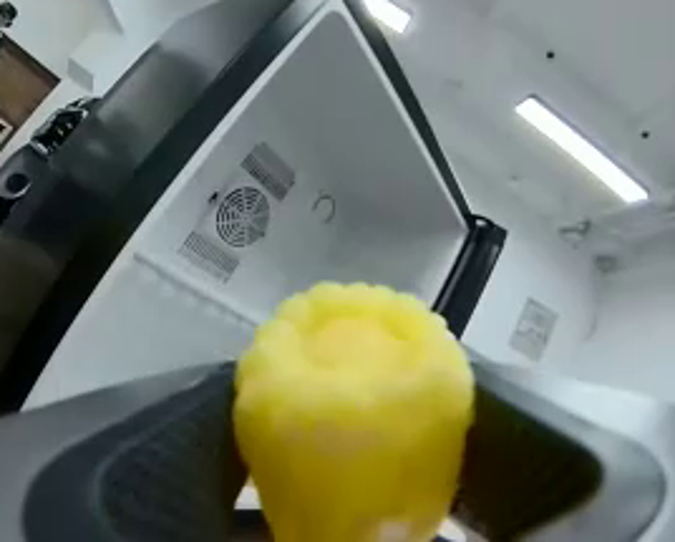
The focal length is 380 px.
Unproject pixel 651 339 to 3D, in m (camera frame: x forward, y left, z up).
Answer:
(3.763, -3.590, -0.969)

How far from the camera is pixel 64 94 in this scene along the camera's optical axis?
9.890ft

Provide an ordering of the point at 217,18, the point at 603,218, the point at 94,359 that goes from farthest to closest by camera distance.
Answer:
the point at 603,218
the point at 94,359
the point at 217,18

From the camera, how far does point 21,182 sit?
225.2 cm

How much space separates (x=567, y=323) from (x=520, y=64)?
3.53m

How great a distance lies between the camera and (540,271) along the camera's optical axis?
182.34 inches

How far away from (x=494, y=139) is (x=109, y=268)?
14.515 feet

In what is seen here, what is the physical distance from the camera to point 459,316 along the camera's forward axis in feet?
1.70

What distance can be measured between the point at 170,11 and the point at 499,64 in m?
3.54

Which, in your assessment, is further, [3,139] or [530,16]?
[3,139]

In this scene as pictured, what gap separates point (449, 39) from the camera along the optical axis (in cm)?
293.6

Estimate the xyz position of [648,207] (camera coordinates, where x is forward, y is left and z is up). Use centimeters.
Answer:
(342.2, -338.5, 51.8)

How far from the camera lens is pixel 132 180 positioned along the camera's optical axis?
0.20 m

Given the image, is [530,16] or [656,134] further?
[656,134]

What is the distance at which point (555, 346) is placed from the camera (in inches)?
185.31

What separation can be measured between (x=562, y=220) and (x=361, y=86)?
5.14 metres

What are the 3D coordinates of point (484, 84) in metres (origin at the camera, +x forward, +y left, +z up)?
(3.244, -1.462, 1.771)

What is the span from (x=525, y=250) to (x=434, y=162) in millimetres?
4718

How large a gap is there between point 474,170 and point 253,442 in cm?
475.2

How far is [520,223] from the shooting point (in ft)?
14.91

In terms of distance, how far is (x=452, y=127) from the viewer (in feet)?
13.11

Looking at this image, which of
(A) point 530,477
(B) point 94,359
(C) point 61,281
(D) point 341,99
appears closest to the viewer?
(A) point 530,477

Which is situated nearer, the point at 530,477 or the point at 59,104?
the point at 530,477
